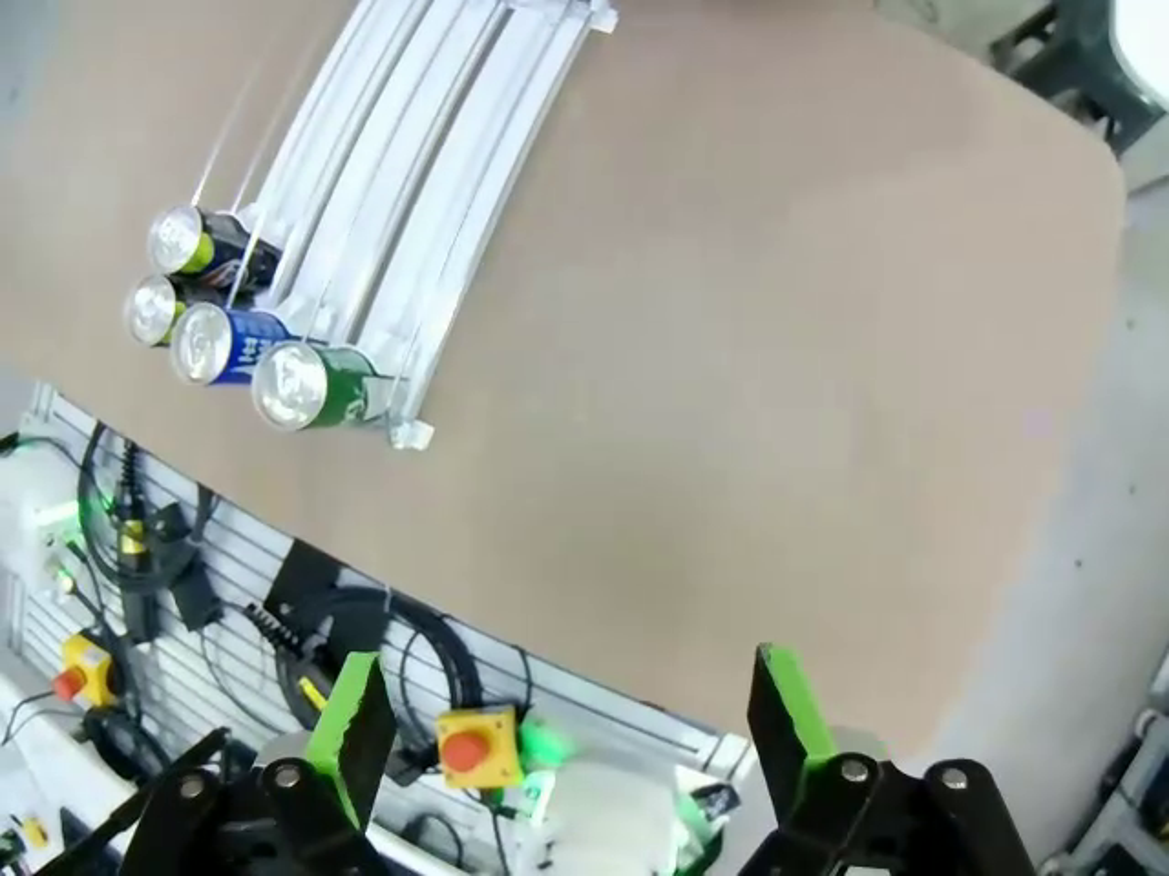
So how far away from us is the green can in this picture? Around 0.356 metres.
How wide does the green can measure? Around 0.046 metres.
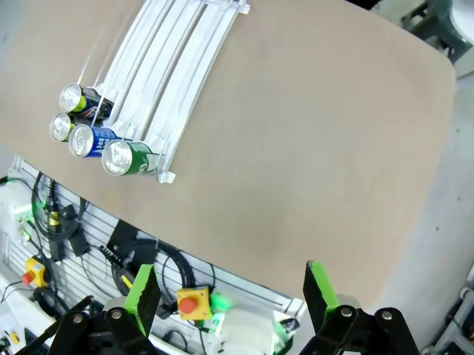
So how far away from us is the can @ (124, 158) in this picture? Around 0.358 metres.
How wide does the can @ (124, 158) measure? Around 0.046 metres.
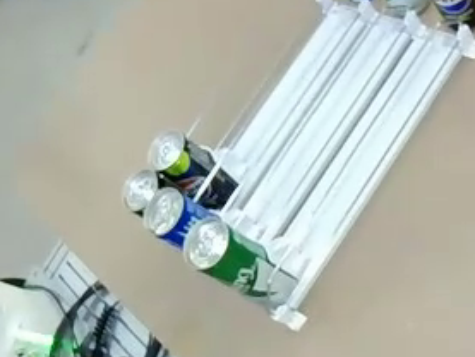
So how far away from us is the green soda can @ (216, 249) in this picture? Around 0.568 metres.
How wide does the green soda can @ (216, 249) measure? Around 0.046 metres.
